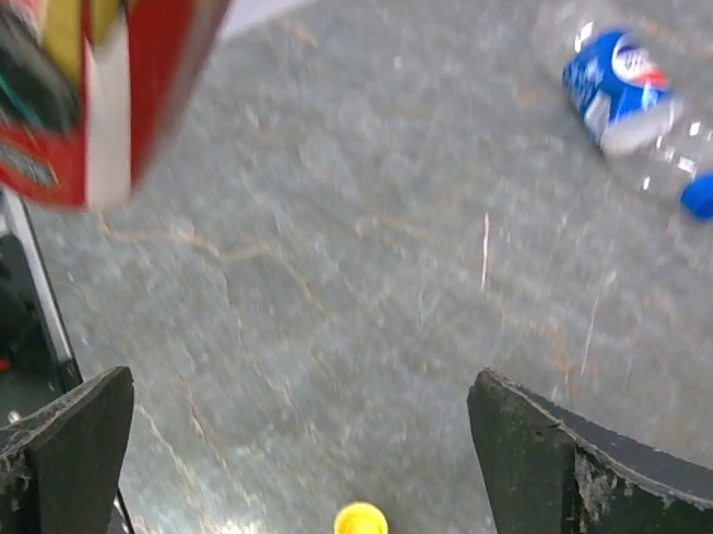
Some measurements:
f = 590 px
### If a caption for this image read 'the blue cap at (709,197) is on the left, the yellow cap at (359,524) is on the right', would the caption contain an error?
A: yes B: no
A

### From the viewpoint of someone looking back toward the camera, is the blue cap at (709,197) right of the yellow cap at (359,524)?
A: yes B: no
B

